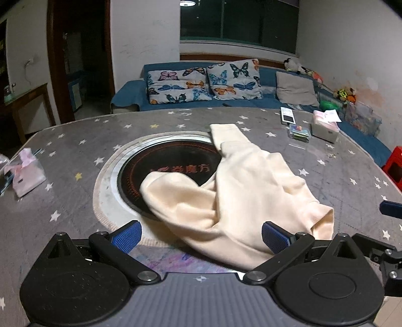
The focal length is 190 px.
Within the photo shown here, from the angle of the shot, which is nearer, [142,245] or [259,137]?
[142,245]

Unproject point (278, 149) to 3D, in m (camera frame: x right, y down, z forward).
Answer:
(0.187, -0.064, 0.421)

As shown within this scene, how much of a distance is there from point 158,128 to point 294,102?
207.2cm

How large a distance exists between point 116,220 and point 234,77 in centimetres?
202.1

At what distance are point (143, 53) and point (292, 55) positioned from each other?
8.089ft

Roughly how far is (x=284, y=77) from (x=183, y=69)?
1.269 m

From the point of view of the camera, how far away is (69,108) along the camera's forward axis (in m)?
2.059

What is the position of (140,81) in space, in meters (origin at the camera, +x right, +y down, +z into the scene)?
(-0.635, -0.983, 1.670)

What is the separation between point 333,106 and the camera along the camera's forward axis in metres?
1.740

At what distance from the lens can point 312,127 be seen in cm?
50.3

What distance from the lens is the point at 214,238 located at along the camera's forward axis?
21.1 cm

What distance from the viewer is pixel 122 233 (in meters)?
0.109

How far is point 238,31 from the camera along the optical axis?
2259 millimetres

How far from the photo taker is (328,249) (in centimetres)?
6.9

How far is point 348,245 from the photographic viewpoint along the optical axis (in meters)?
0.070

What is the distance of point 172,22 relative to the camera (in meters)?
1.540

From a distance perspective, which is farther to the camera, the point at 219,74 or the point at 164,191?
the point at 219,74

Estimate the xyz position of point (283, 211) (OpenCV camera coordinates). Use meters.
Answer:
(0.116, 0.049, 0.244)

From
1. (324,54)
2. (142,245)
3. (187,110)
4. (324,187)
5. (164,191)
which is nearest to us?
(142,245)

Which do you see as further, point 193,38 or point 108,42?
point 193,38

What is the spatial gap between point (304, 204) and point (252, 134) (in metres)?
0.263

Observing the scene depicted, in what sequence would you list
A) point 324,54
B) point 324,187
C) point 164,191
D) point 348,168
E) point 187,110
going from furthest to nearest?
point 324,54, point 187,110, point 348,168, point 324,187, point 164,191

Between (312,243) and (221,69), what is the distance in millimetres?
2104
